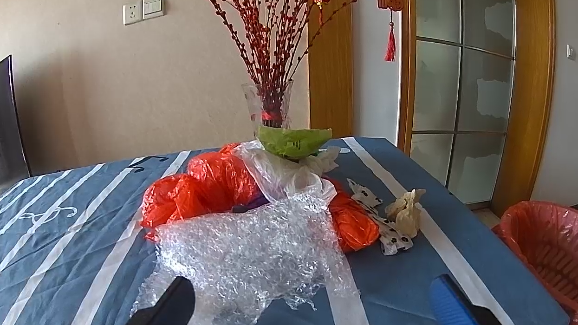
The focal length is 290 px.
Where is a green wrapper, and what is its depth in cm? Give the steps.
Location: (295, 141)
Opposite edges: (260, 142), (322, 145)
Size in the image = sqrt((322 - 260)**2 + (145 - 142)**2) = 62 px
Real size ~ 7.4 cm
Distance = focal length * real size / size in the image = 290 * 7.4 / 62 = 34.6 cm
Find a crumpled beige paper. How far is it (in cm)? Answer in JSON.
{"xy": [406, 211], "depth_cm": 32.2}
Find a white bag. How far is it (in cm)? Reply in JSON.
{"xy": [283, 176], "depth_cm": 33.4}
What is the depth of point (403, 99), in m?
1.02
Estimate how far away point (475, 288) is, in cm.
24.1
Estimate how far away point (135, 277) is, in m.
0.26
